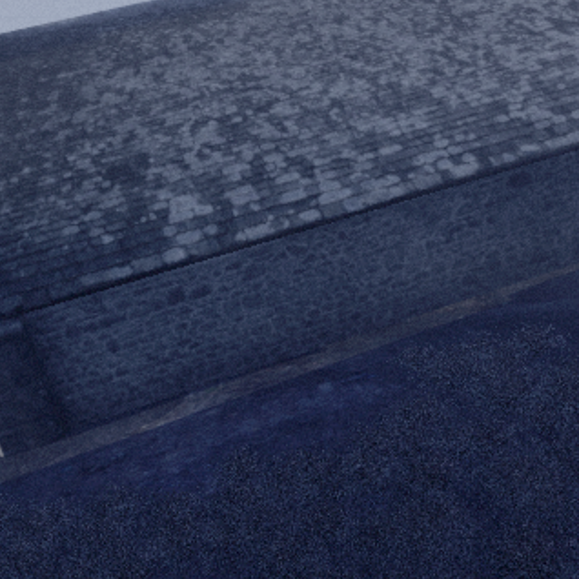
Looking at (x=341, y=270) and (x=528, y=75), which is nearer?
(x=341, y=270)

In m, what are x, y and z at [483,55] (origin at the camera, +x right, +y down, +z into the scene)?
(4.91, -6.03, 16.03)

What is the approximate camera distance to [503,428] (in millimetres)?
8476

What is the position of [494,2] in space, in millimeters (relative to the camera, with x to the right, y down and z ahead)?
(5666, -8069, 17593)

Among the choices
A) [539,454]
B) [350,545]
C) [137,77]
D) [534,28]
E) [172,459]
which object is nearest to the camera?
[350,545]

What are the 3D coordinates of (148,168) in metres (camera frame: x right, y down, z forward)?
(-3.28, -2.76, 13.22)

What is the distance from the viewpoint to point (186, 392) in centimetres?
1257

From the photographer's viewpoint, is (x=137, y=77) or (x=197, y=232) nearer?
(x=197, y=232)

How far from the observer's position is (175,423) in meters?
11.2

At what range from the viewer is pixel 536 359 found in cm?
1081

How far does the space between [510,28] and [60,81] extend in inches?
476

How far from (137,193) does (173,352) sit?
143 inches

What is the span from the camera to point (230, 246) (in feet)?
39.8

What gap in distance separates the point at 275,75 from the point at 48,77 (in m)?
5.88

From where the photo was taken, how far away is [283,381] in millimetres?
12089

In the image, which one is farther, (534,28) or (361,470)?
(534,28)

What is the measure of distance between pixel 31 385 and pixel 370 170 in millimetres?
8679

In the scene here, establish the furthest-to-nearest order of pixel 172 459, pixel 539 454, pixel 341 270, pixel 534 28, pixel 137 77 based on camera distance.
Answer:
1. pixel 534 28
2. pixel 137 77
3. pixel 341 270
4. pixel 172 459
5. pixel 539 454

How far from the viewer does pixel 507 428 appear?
8425 millimetres

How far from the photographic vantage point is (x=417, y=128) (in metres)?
14.4

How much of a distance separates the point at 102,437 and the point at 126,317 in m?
2.49

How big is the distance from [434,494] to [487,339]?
14.9 ft

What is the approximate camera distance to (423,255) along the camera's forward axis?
13860 mm
